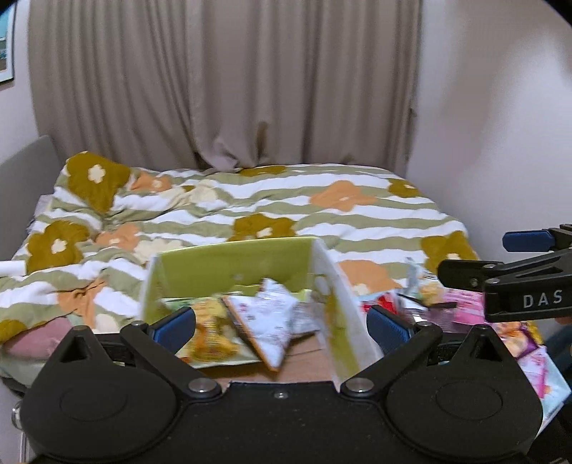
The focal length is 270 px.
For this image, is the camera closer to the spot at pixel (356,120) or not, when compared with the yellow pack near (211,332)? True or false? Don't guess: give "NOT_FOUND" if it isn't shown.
false
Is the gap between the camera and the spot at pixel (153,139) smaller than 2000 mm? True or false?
true
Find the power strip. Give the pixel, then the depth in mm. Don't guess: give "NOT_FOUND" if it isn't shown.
NOT_FOUND
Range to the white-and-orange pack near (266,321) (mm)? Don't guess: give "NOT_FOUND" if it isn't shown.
339
